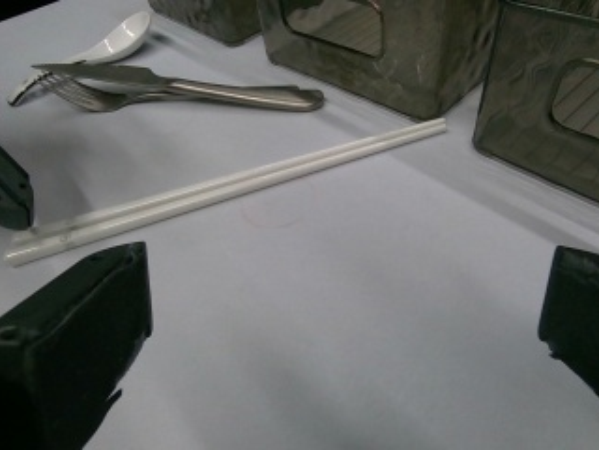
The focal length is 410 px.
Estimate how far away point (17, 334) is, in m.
0.053
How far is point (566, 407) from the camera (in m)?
0.132
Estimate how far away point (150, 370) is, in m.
0.163
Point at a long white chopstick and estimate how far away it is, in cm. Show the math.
Pixel: (51, 239)
Opposite edges: (6, 252), (443, 121)
Size in pixels = sqrt((443 - 6)**2 + (252 - 121)**2) = 456 px
Real size ~ 25.2 cm
Distance = focal length * real size / size in pixels = 410 * 25.2 / 456 = 22.7 cm
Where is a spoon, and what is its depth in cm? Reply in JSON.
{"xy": [126, 38], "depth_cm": 36.1}
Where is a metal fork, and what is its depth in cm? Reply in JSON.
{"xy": [92, 98], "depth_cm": 30.2}
